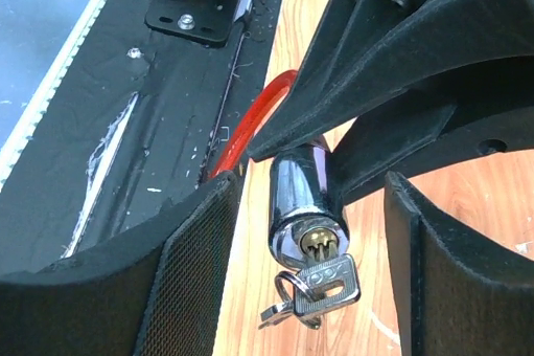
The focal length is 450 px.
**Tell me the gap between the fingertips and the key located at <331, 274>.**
Around 4 cm, I'd say.

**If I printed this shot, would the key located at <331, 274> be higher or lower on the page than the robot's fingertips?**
The key located at <331, 274> is lower in the shot.

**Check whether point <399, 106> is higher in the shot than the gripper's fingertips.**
Yes.

